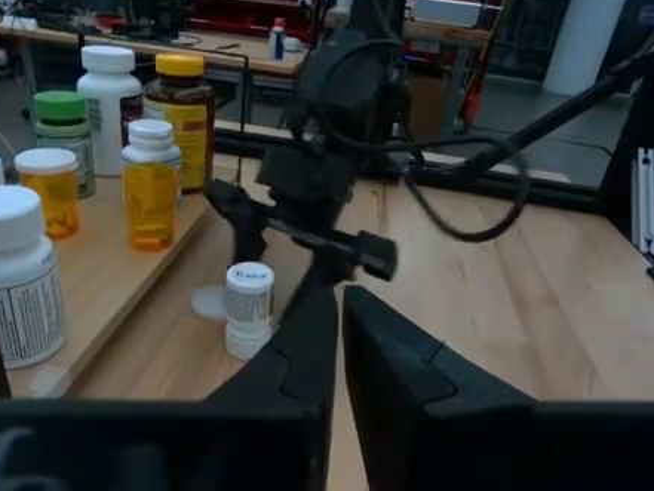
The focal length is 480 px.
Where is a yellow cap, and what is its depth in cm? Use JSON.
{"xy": [177, 66], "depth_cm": 46.0}
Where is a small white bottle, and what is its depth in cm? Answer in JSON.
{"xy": [3, 206], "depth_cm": 24.4}
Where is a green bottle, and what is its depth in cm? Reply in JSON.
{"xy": [63, 128], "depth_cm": 43.6}
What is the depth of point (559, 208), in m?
0.72
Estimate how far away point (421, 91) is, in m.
2.59
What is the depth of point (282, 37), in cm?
223.6
